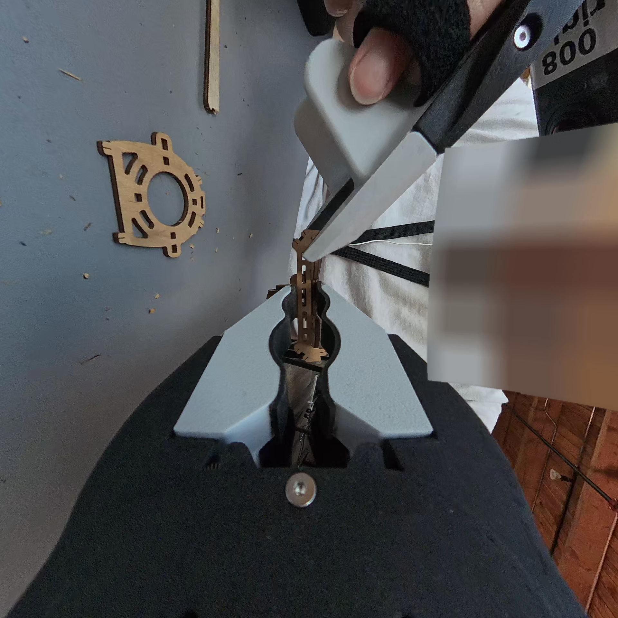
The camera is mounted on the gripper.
Q: The spot at (111, 226) is how far from the camera (inches)? Number only.
A: 4.1
Q: distance from camera to the spot at (597, 5) (inches)? Number only.
A: 4.3
Q: how far is the spot at (204, 310) from the spot at (294, 331) in real life
Answer in inches. Number only.
A: 2.5
Q: Determine whether the spot at (176, 271) is positioned farther from the camera than the spot at (605, 509). Yes or no?
A: No
